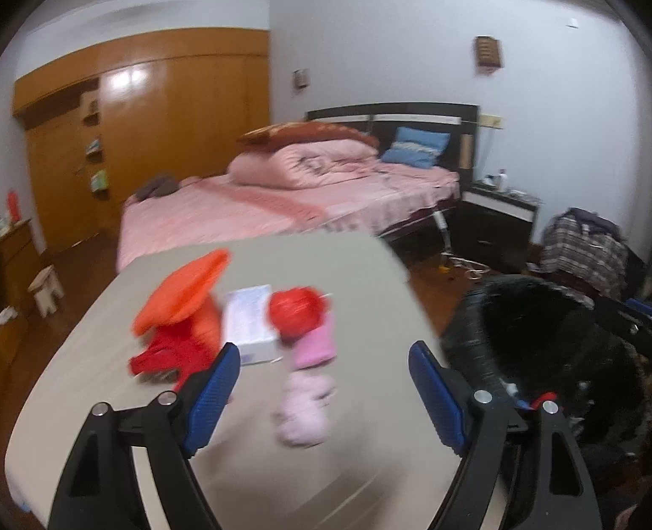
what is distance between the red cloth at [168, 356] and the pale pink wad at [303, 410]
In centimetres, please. 13.4 cm.
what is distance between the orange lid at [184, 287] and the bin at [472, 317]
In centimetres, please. 29.8 cm.
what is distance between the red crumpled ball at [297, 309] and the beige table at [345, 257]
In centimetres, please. 21.9 cm.
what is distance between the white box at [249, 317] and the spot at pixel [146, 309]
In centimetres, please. 11.9 cm.
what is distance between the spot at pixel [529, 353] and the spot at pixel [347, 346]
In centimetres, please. 34.6 cm.
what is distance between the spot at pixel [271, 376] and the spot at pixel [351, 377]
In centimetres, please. 8.0 cm.
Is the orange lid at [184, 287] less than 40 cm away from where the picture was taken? Yes.
